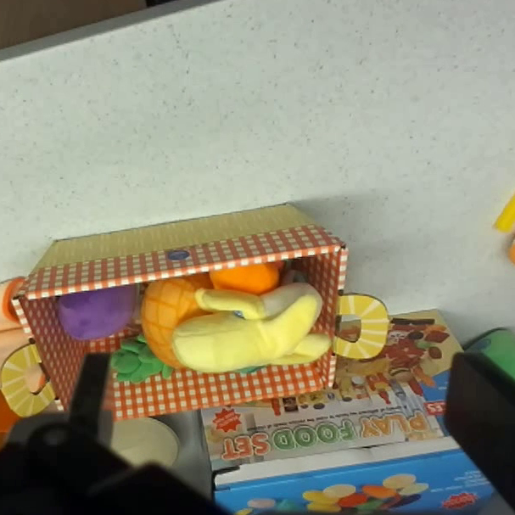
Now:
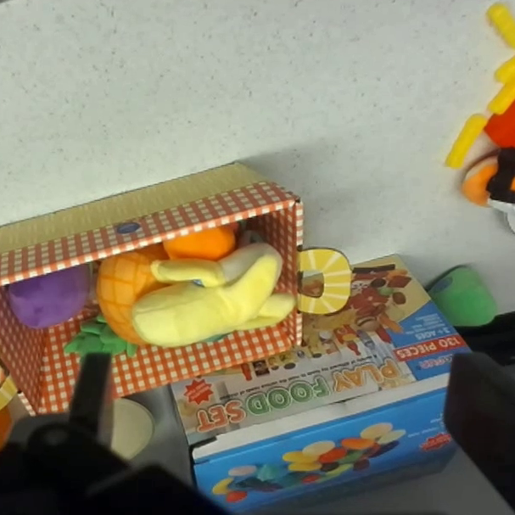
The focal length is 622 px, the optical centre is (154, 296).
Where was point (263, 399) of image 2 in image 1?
[289, 435]
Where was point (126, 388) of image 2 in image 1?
[158, 408]
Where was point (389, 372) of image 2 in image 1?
[417, 424]
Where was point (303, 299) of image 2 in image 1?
[339, 342]
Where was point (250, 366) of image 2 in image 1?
[280, 401]
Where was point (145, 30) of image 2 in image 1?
[215, 74]
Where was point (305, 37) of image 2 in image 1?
[367, 94]
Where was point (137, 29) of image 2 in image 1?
[208, 72]
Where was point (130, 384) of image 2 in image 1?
[161, 405]
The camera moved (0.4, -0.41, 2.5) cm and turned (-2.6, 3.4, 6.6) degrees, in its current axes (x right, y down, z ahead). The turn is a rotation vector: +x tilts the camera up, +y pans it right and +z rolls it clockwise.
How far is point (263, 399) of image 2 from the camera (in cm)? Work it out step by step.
Match in image 1: (289, 435)
Lens distortion: small
With the camera's turn undone = (289, 435) rotated by (2.6, -3.4, -6.6) degrees = (263, 390)
Disparity in y = 390 - 399 = -9 px, too small to triangulate
Depth ≈ 57.9 cm
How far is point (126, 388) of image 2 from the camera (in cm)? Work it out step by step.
Match in image 1: (158, 408)
Lens distortion: small
With the camera's turn undone = (158, 408) rotated by (2.6, -3.4, -6.6) degrees = (132, 380)
Disparity in y = 380 - 388 = -8 px, too small to triangulate
Depth ≈ 59.4 cm
